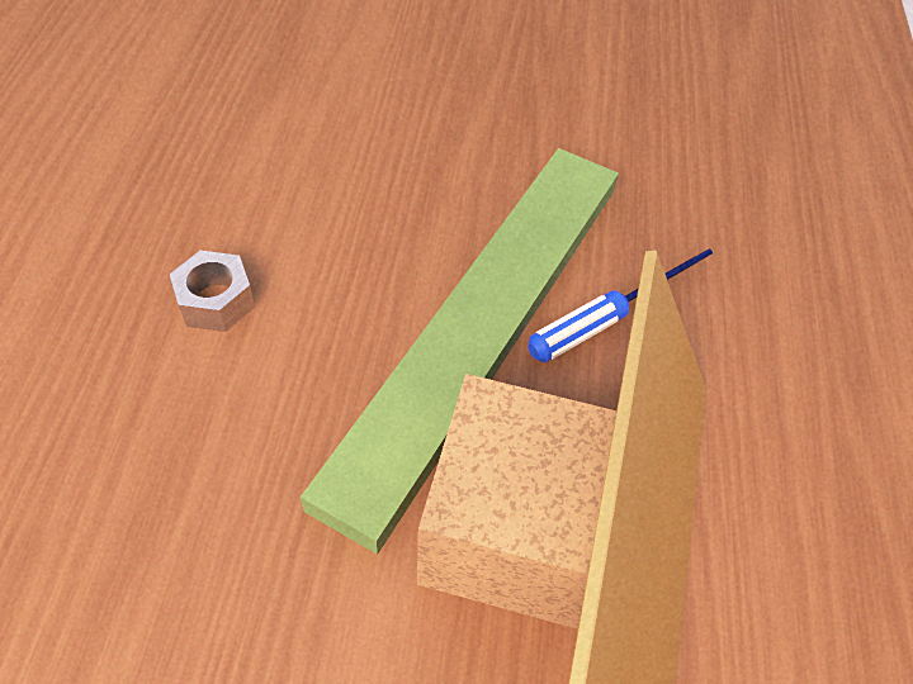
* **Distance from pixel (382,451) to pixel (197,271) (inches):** 5 inches
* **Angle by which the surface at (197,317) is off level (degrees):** 90°
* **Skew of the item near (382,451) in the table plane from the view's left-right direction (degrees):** 60°
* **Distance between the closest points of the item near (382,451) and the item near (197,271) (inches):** 3 inches
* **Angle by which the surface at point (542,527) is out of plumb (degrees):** 90°
